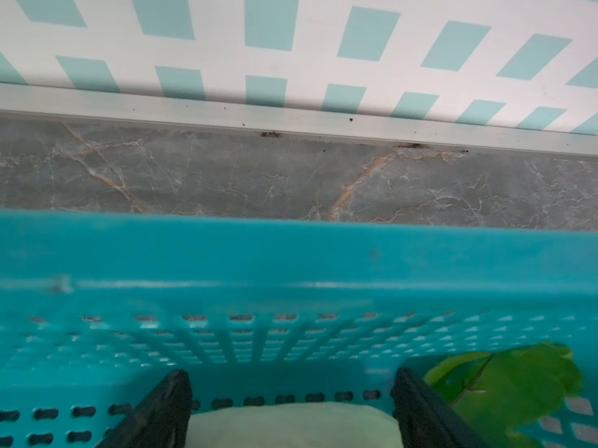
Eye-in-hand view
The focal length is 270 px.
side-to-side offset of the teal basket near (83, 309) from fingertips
From here, 4.0 cm to the left.
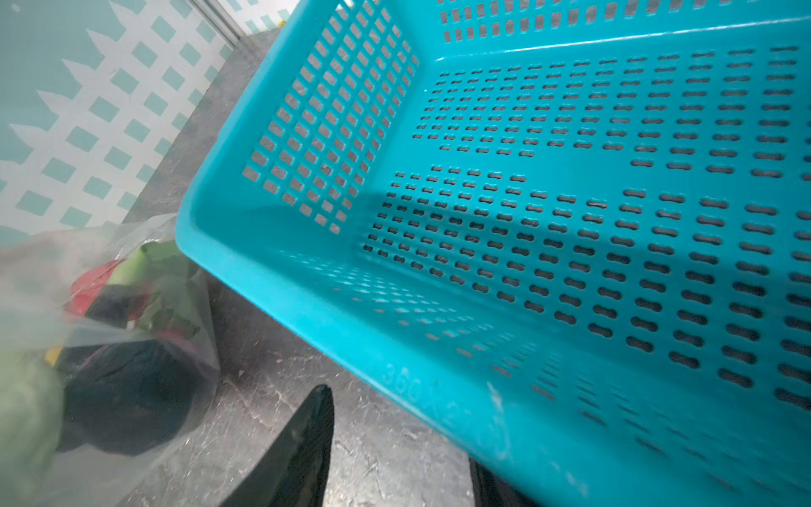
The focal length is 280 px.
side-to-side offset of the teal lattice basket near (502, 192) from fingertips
From here, 7.0 cm to the right.
